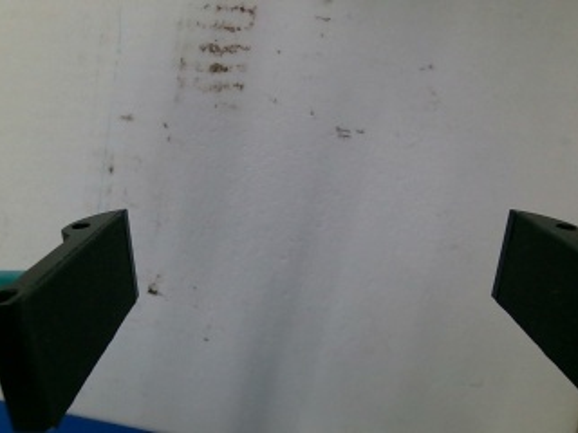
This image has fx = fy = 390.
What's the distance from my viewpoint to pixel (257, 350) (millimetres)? 229 mm
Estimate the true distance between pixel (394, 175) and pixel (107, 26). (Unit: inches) 7.4 in
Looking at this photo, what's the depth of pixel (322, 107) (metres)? 0.223 m
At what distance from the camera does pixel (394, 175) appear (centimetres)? 22.3 cm
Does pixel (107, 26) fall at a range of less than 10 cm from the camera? no
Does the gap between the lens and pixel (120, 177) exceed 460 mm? no
